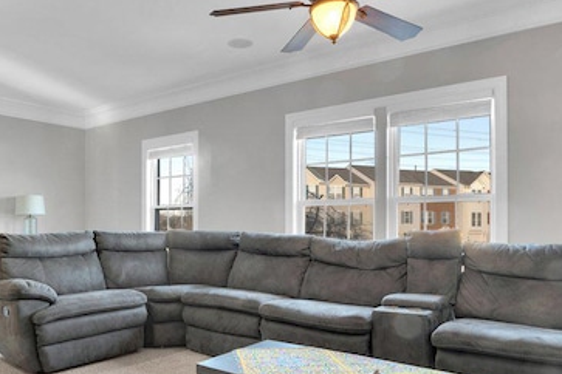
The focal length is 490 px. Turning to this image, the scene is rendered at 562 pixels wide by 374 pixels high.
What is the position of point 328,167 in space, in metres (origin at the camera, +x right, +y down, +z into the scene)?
(0.46, -0.18, 5.14)

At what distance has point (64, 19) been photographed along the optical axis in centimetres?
416

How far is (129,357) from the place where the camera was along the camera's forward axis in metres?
3.73

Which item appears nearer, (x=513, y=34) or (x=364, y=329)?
(x=364, y=329)

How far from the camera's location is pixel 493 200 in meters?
4.23

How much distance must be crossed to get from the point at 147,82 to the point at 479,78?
3.59 m

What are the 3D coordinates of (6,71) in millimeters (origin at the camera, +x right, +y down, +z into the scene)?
(-3101, -1300, 5379)

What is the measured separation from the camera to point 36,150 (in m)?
6.68

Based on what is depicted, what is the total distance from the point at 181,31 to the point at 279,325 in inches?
108

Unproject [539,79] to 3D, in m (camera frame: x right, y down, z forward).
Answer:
(1.93, -0.79, 4.11)

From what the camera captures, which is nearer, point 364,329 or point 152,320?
point 364,329

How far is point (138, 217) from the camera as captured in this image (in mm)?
6596

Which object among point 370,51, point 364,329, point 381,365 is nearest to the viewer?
point 381,365

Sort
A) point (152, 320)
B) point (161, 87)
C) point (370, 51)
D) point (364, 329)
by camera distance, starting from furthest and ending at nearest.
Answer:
point (161, 87) > point (370, 51) > point (152, 320) > point (364, 329)

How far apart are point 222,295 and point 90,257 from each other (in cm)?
135

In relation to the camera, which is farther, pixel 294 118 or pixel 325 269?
pixel 294 118

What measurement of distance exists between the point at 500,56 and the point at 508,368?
2.59 meters

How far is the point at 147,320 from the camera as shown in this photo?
4.05m

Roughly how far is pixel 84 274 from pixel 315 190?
2.44 meters

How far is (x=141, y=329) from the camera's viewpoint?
12.8 feet

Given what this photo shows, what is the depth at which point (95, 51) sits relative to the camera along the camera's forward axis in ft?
16.2

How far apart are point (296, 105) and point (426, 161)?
1.47 meters

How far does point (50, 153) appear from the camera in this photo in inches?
270
